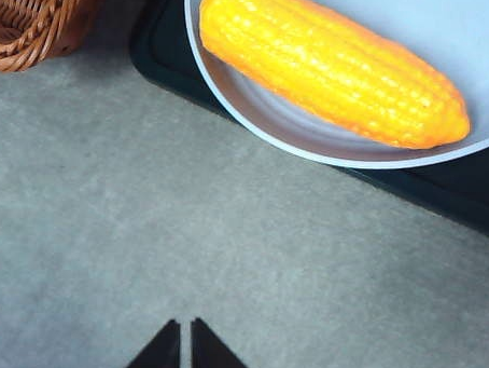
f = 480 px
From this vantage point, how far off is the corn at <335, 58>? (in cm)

21.2 cm

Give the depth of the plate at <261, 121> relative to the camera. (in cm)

24.3 cm

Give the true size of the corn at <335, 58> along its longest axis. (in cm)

13.5 cm

